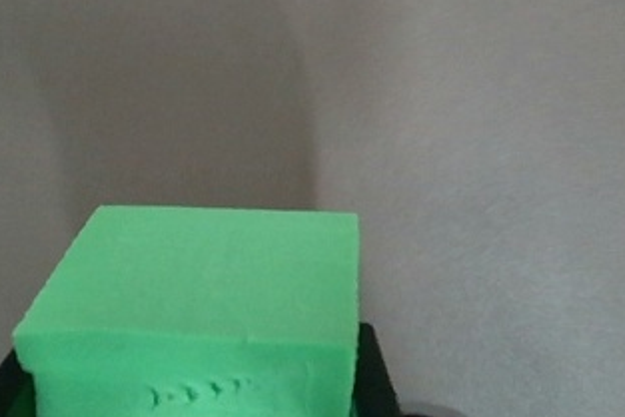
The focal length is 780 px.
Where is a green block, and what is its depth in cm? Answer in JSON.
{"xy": [186, 342], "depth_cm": 12.8}
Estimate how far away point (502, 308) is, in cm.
22.7
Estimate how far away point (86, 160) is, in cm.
23.3
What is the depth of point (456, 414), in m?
0.235
